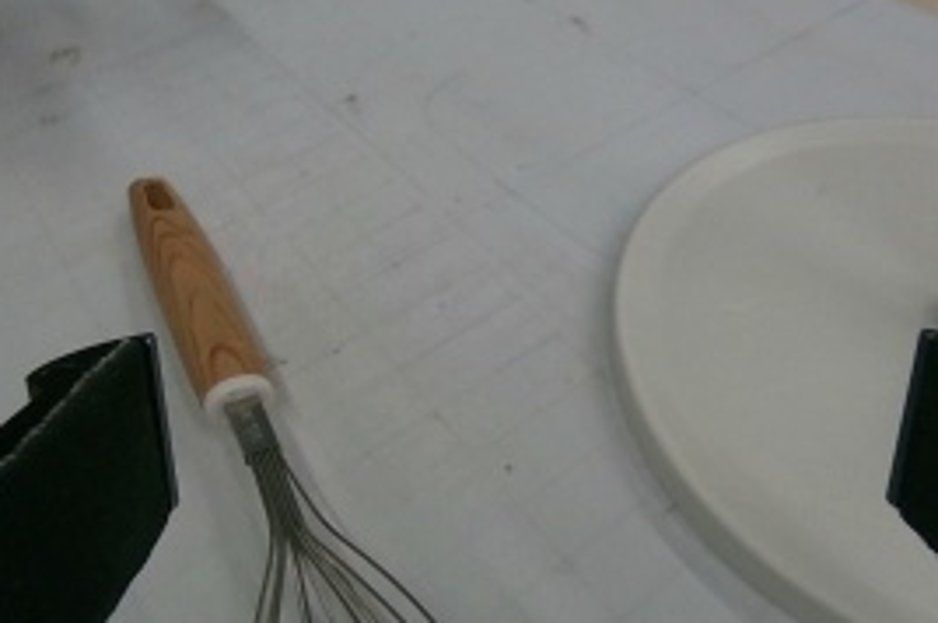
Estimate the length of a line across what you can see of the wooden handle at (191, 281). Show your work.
Actual size: about 2.2 cm
Edges: (158, 296), (223, 268)
Size in pixels = sqrt((223 - 158)^2 + (296 - 268)^2) = 71 px
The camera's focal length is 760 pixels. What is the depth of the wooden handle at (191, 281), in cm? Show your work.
Distance = focal length * actual size / size in pixels = 760 * 2.2 / 71 = 23.5 cm
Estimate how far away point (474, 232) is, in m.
0.274
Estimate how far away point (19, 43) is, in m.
0.386
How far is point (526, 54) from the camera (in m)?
0.349
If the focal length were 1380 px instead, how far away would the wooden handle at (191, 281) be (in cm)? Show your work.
Distance = focal length * actual size / size in pixels = 1380 * 2.2 / 71 = 42.8 cm
